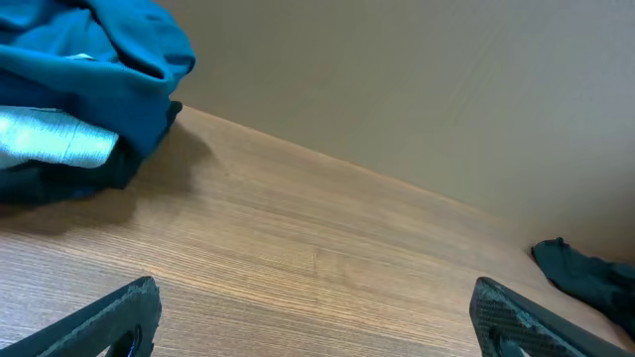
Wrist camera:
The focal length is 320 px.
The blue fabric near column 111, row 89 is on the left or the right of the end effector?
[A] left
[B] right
[A]
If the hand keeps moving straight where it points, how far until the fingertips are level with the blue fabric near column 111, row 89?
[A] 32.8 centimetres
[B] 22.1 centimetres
[B]
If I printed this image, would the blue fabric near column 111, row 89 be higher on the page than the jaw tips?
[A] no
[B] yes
[B]
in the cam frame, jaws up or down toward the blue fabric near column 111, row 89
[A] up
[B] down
[A]
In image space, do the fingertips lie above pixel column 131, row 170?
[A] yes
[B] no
[B]
